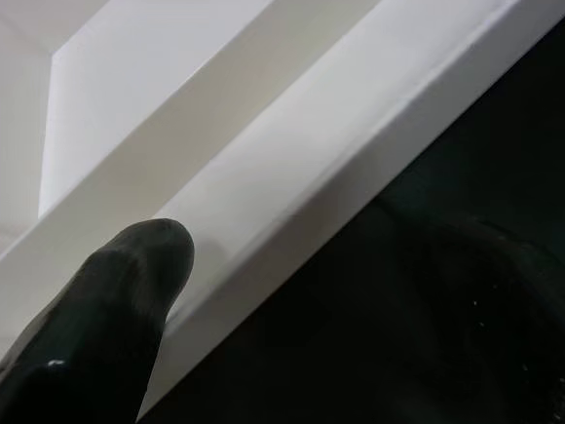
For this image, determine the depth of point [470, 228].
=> 8.5 centimeters
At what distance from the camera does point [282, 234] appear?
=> 9.0 centimeters
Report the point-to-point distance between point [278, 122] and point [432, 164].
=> 5.1 centimeters
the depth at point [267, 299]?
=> 11.1 centimeters
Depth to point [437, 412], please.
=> 8.6 centimeters
